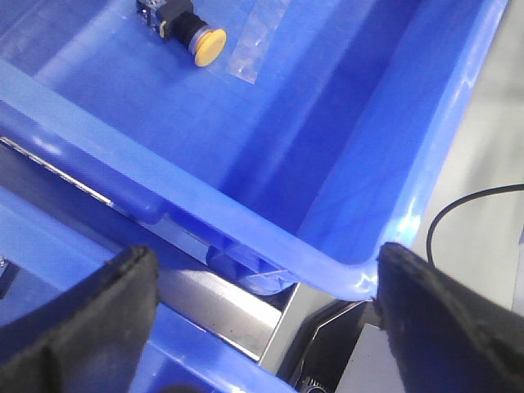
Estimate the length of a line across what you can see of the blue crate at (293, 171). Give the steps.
Real size ≈ 20.4 cm
Edge pixels: (28, 149), (448, 149)
Size in pixels = 448 - 28 = 420 px
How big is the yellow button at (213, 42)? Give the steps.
Real size ≈ 3.6 cm
Edge pixels: (195, 61), (224, 31)
Size in pixels = sqrt((224 - 195)^2 + (61 - 31)^2) = 42 px
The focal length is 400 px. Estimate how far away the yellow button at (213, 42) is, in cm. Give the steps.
Distance from the camera = focal length * real size / size in pixels = 400 * 3.6 / 42 = 34.3 cm
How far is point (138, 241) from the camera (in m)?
0.297
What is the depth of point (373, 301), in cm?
12.2
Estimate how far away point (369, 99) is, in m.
0.388
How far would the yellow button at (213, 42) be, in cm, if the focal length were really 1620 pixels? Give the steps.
Distance from the camera = focal length * real size / size in pixels = 1620 * 3.6 / 42 = 138.9 cm
